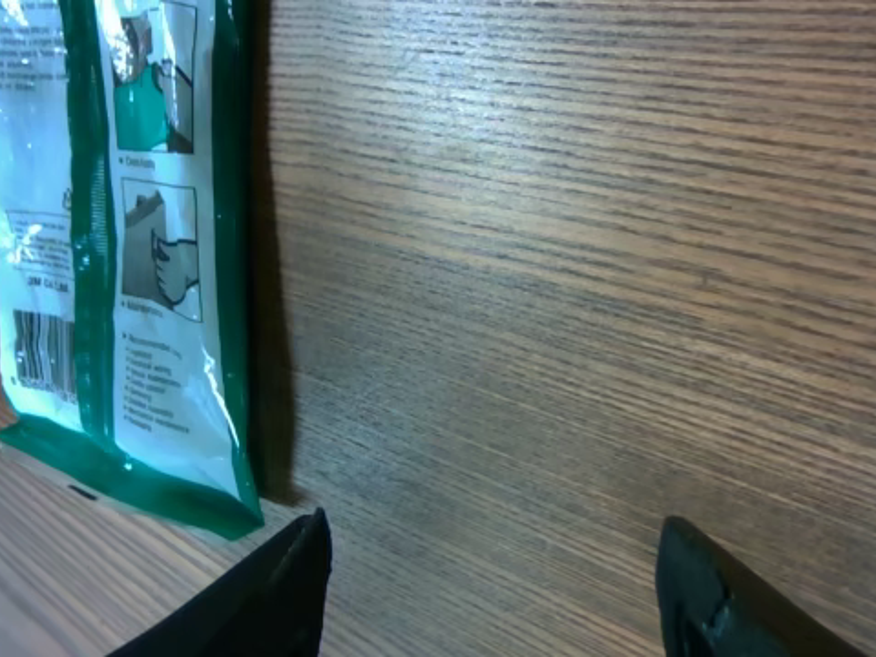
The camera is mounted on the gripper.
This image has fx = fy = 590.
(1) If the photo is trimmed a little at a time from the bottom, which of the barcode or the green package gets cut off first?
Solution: The barcode.
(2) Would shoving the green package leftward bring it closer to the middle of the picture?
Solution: No.
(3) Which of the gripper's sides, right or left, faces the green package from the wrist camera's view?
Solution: Left.
